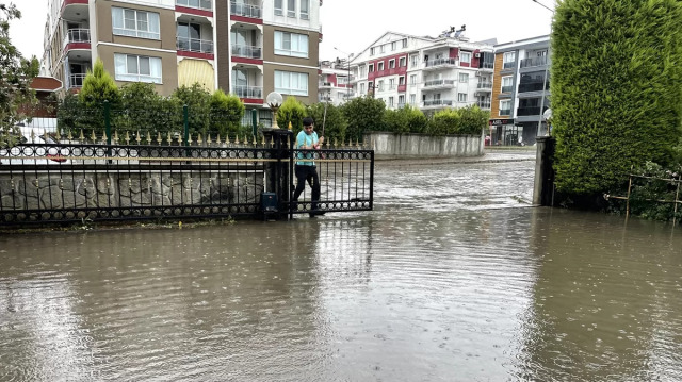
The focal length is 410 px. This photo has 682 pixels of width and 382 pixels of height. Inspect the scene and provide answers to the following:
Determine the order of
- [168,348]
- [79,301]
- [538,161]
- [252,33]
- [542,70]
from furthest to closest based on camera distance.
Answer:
[542,70] → [252,33] → [538,161] → [79,301] → [168,348]

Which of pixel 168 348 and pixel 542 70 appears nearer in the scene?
pixel 168 348

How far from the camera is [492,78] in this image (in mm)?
60062

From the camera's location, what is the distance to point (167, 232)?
6828 millimetres

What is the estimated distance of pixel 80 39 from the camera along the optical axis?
28.4m

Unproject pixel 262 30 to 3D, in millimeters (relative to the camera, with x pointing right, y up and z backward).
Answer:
(-5961, 12246, -31516)

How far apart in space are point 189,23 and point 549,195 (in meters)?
28.6

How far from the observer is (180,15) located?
28312mm

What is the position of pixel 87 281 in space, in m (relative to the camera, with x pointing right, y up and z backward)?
(-2.73, -0.98, -4.46)

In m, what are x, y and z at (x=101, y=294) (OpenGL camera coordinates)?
(-2.38, -1.03, -4.12)

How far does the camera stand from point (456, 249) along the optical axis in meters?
6.03

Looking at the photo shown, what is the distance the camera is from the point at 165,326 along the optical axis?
3451mm

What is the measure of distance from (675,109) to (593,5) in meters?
2.66

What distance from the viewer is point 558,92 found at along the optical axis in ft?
30.4

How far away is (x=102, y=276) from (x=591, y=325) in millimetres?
4957

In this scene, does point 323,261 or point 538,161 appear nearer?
point 323,261

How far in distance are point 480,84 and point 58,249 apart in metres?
62.9

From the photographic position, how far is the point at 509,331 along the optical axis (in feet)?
11.3

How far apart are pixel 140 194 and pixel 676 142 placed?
1058cm

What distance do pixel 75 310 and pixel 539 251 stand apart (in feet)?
18.7

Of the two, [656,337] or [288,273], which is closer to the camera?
[656,337]

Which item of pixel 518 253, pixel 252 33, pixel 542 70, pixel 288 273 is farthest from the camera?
pixel 542 70

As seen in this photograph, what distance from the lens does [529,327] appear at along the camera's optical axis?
3521 mm
